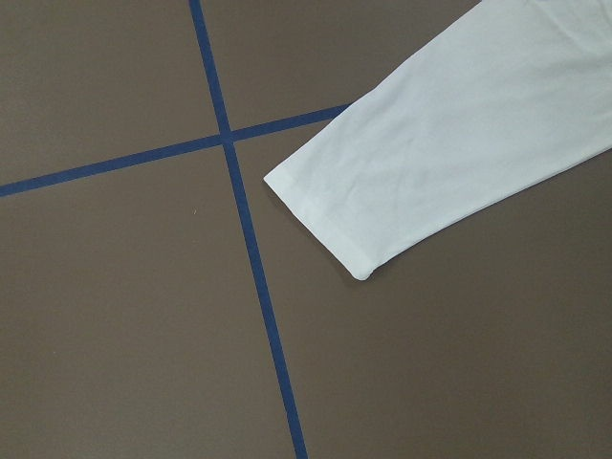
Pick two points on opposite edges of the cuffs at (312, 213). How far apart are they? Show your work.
True span ≈ 12.7 cm
Endpoints: (273, 170), (369, 274)
Span in the image = √((369 - 273)² + (274 - 170)²) = 142 px
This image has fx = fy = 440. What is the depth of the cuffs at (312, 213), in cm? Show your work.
Depth = focal length · true span / span in the image = 440 · 12.7 / 142 = 39.4 cm
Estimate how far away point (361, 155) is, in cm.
40.0
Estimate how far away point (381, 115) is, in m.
0.401
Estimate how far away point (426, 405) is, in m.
0.392
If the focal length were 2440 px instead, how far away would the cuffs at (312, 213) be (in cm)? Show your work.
Depth = focal length · true span / span in the image = 2440 · 12.7 / 142 = 218.2 cm
